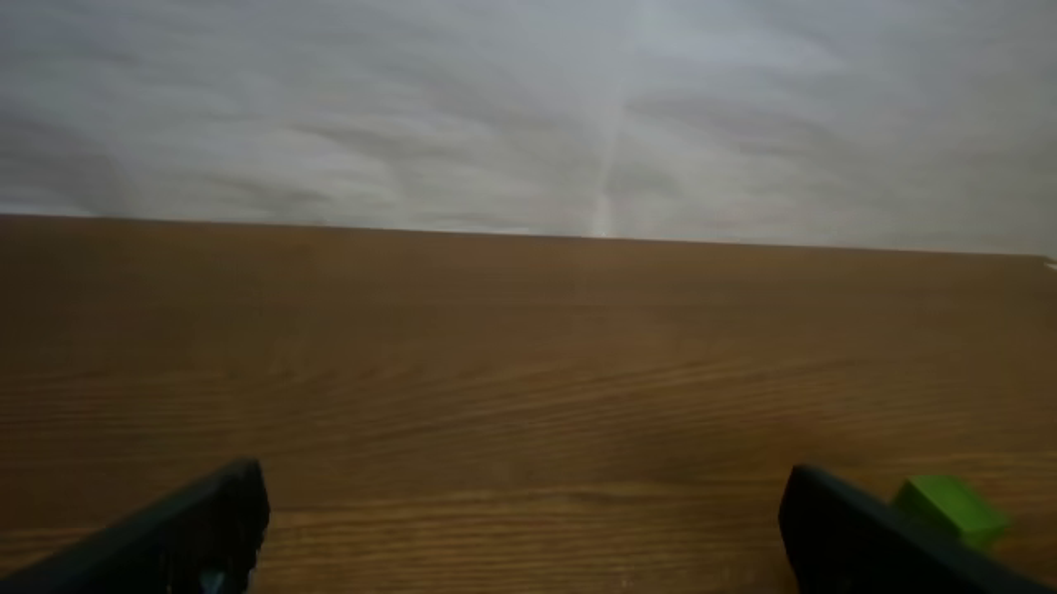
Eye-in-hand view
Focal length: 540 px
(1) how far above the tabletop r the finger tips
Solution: I'd estimate 17.6 centimetres.
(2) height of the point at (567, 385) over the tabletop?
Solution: Its height is 0.0 centimetres.
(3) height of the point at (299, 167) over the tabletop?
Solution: Its height is 6.8 centimetres.
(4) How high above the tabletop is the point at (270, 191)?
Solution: It's 3.7 centimetres up.
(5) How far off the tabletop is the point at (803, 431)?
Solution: It's 0.0 centimetres up.
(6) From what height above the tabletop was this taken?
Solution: It's 25.3 centimetres up.
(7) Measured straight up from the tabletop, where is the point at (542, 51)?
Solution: It's 21.2 centimetres up.
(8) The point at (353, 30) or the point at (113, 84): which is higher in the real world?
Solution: The point at (353, 30) is higher.
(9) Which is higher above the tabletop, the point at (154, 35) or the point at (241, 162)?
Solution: It's the point at (154, 35).
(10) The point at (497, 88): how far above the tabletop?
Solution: Its height is 16.9 centimetres.
